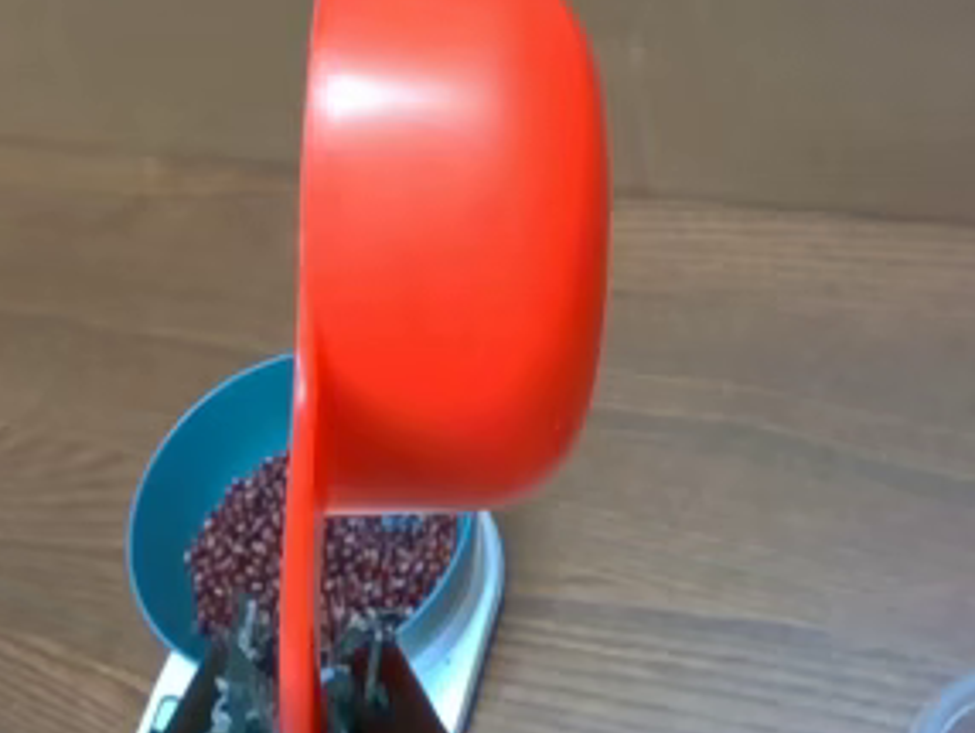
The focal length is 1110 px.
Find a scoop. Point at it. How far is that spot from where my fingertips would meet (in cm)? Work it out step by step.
Where the fingertips would meet: at (329, 680), depth ≈ 9.5 cm
Scoop: at (451, 247), depth ≈ 8.7 cm
Forward = object depth - fingertip depth = 8.7 - 9.5 = -0.8 cm
Right of the fingertips ≈ 1.0 cm
Down from the fingertips ≈ -3.7 cm
Total distance = √(forward² + right² + down²) = √((-0.8)² + 1.0² + (-3.7)²) = 3.9 cm
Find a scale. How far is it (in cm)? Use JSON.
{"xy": [458, 639], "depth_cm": 52.2}
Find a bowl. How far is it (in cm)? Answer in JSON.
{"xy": [230, 431], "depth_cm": 57.1}
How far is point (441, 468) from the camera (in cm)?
9.3
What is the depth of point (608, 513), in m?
0.571
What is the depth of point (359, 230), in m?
0.087
